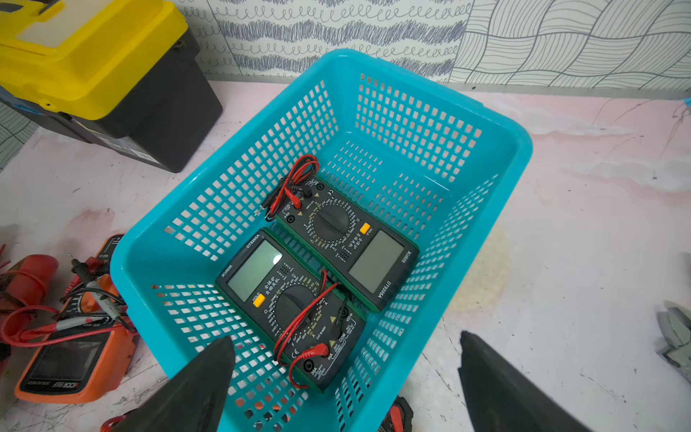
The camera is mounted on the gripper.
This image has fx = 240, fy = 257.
Operator: how far sideways is the small black multimeter @ (370, 257) from the tool tip
Options: left by 1.2 in | right by 1.2 in
Robot: right by 1.2 in
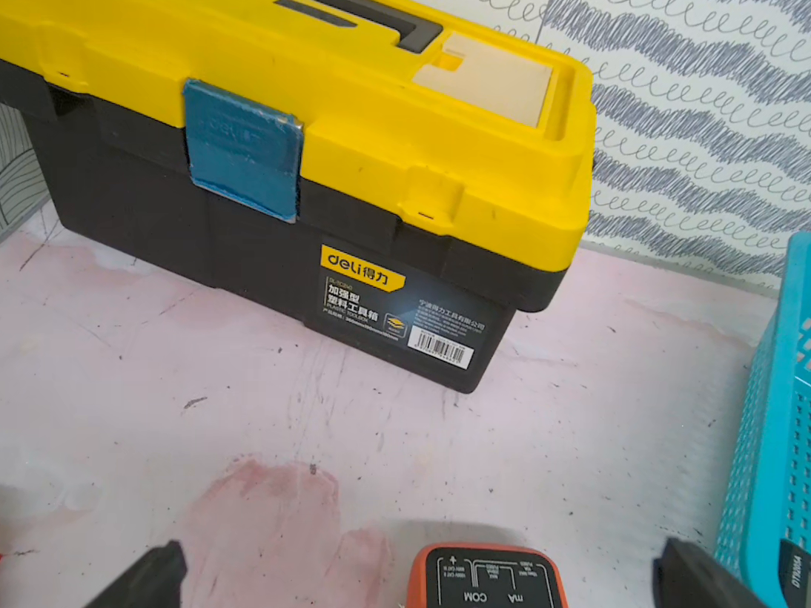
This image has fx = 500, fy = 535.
Operator: how far sideways is the orange multimeter @ (484, 586) from the tool tip
Options: right by 1.2 in | left by 1.2 in
Robot: right by 1.2 in
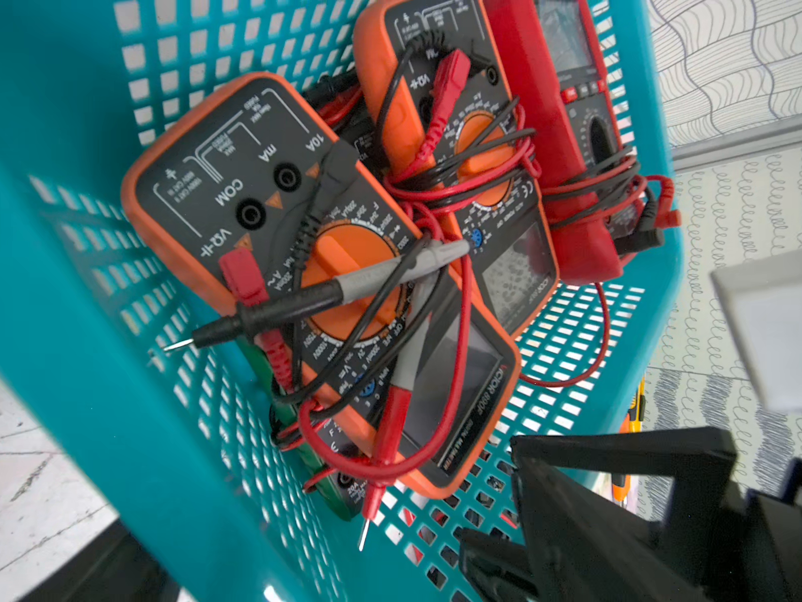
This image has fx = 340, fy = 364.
Operator: how far sideways is the red multimeter @ (544, 32) from the tool tip
Options: left by 4.1 in | right by 4.1 in
Robot: right by 4.1 in
